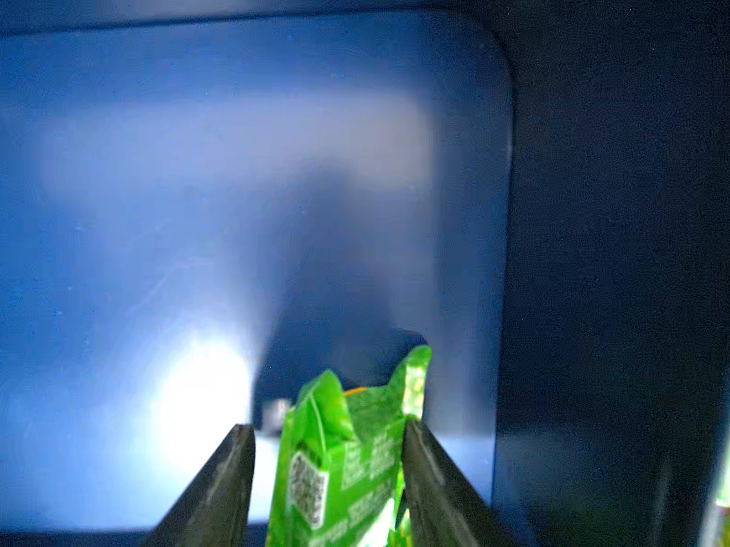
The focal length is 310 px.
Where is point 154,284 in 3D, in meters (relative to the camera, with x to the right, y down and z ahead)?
(-0.066, 0.003, 0.090)

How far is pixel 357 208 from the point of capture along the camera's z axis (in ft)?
0.308

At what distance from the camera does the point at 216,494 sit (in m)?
0.064

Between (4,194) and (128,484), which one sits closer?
(4,194)

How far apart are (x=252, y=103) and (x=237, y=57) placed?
12mm

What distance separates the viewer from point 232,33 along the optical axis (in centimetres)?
8.0

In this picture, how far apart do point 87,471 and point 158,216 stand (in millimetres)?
89

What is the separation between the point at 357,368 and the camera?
0.103 m

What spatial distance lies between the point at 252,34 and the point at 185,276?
67mm

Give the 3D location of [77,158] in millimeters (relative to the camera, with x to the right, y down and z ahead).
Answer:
(-84, -31, 81)

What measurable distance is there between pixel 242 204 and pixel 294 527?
0.270 feet

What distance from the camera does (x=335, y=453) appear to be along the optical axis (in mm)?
73

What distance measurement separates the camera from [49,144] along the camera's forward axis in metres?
0.079

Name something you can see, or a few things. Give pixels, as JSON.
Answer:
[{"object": "storage box", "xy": [617, 237]}]

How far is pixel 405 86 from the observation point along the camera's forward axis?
89mm

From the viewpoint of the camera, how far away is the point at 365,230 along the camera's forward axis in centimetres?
9.5

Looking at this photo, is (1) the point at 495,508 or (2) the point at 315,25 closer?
(2) the point at 315,25
